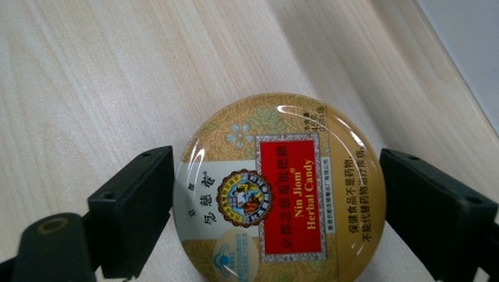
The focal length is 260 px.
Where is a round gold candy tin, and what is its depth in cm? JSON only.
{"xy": [279, 208], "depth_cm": 8.2}
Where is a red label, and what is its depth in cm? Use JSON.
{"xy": [292, 226], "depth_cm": 8.2}
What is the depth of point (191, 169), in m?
0.083
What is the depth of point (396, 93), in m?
0.111
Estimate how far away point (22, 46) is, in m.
0.110
